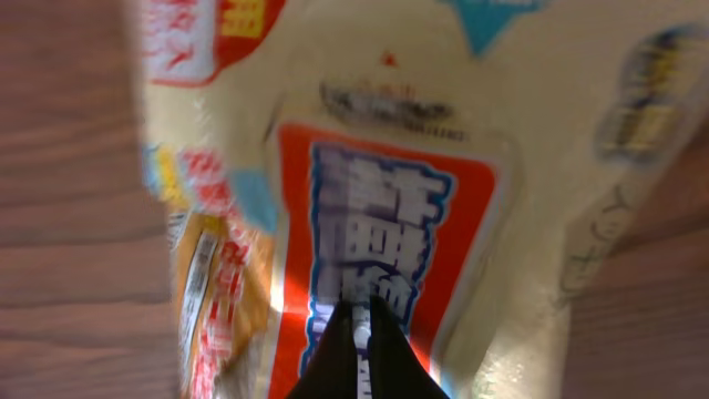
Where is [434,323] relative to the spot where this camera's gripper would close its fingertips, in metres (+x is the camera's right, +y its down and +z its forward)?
(0.029, 0.008, 0.028)

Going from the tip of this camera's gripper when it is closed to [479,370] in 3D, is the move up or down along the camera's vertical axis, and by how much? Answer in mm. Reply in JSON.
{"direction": "down", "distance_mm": 29}

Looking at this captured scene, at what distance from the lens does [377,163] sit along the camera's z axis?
0.343ft

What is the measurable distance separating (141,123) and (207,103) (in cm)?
2.3

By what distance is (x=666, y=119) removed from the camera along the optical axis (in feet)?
0.330

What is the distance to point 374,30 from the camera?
96 millimetres

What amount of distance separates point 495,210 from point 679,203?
5.6cm

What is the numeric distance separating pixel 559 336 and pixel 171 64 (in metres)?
0.156

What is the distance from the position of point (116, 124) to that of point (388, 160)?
0.083 meters

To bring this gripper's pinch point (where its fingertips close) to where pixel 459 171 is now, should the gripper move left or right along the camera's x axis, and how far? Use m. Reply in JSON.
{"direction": "right", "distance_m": 0.032}

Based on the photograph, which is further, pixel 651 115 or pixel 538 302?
pixel 538 302

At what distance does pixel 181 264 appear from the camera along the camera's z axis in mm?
124

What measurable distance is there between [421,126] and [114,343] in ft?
0.461

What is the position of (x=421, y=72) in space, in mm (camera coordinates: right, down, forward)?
(19, -34, 99)

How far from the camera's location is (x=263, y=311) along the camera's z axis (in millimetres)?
122

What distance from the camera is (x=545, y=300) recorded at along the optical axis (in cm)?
12.2

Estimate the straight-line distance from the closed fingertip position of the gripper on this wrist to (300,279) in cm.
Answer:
2.8

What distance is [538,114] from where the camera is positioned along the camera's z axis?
0.332 feet

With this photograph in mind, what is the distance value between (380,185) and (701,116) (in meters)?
0.092

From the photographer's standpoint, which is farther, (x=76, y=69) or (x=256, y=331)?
(x=256, y=331)

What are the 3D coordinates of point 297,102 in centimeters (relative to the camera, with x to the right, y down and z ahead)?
(-1.5, -2.7, 10.3)

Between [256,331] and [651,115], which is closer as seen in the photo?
[651,115]

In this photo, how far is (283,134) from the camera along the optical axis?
0.105m

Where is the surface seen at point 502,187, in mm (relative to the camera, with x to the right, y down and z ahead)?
(45, -3, 108)

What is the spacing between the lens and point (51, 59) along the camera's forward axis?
103mm
